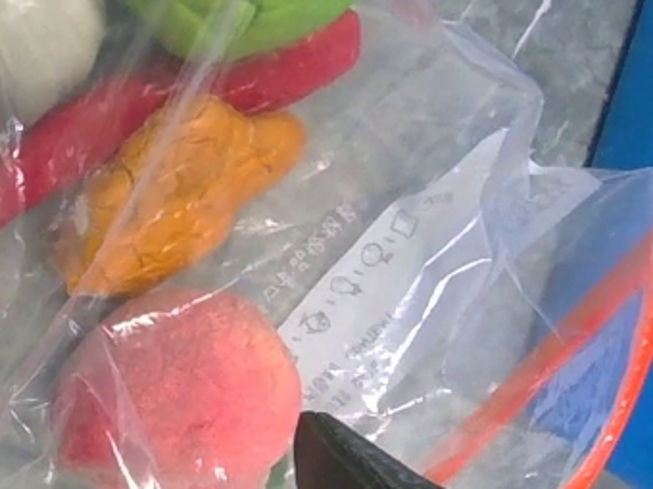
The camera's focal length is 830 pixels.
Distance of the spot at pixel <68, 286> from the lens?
23.4 centimetres

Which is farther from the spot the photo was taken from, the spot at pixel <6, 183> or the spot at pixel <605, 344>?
the spot at pixel <605, 344>

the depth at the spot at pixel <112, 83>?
23.0 centimetres

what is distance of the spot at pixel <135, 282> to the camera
23.8 centimetres

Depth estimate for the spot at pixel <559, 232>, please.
30.1 centimetres

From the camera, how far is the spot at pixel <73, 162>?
22.2 centimetres

